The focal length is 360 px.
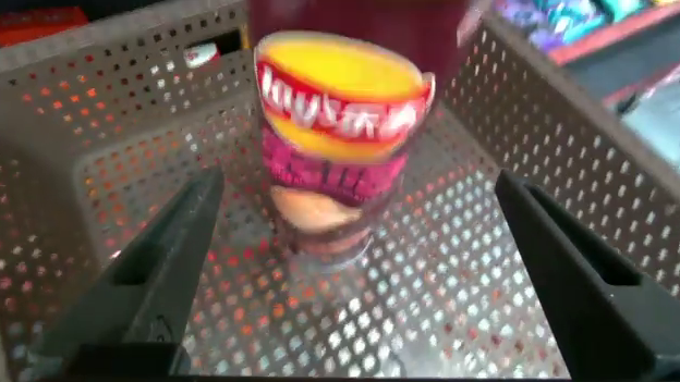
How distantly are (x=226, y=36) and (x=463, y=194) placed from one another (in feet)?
0.721

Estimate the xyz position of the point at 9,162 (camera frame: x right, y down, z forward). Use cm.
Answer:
(-19.7, -1.7, 21.1)

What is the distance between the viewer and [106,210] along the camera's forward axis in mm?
254

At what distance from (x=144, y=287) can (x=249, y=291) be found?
0.181 metres

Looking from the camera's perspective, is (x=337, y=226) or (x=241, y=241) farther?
(x=241, y=241)

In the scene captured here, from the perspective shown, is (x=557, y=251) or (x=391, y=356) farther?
(x=391, y=356)

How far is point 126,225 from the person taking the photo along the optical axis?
253 millimetres

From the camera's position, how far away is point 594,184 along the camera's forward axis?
0.793 feet

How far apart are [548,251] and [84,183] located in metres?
0.290

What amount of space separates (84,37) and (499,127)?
0.295 m

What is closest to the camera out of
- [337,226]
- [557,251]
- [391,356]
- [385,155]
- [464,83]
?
[557,251]

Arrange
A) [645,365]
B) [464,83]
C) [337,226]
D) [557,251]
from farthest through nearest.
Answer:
[464,83], [337,226], [557,251], [645,365]

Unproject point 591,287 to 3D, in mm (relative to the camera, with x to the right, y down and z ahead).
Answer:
(55, 21, 80)

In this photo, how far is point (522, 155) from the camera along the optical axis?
0.928 ft

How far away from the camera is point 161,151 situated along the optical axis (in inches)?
10.87

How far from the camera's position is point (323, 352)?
0.233m

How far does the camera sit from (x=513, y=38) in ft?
0.836

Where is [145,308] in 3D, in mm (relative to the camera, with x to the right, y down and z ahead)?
(-38, 23, 69)

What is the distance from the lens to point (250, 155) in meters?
0.287

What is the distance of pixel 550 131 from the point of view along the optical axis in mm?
252

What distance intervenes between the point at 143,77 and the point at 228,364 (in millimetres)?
203

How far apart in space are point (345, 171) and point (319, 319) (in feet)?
0.451
